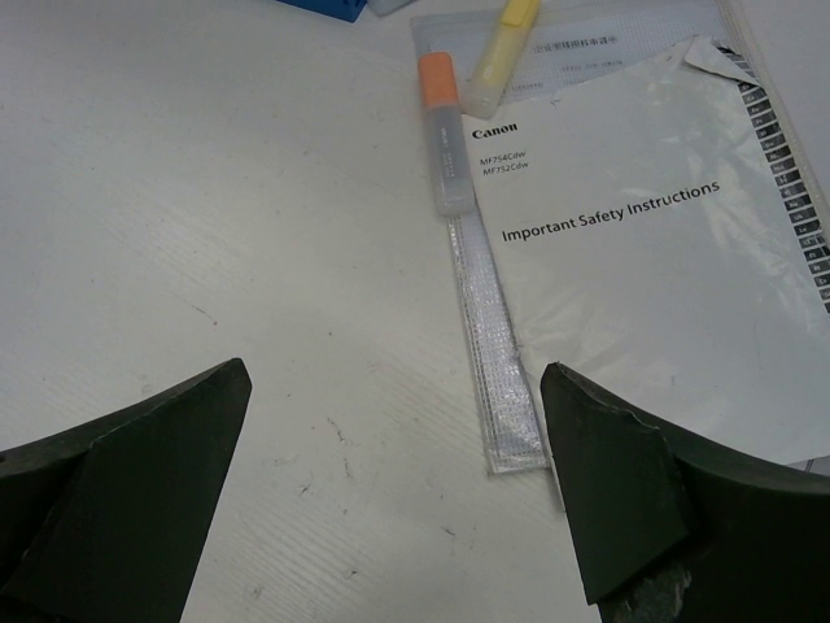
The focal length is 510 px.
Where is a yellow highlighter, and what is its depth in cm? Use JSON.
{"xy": [506, 44], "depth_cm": 34.8}
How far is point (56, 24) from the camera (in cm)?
39.5
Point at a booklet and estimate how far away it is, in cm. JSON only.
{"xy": [652, 236], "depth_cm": 30.7}
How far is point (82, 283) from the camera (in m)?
0.326
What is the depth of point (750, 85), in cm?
31.2
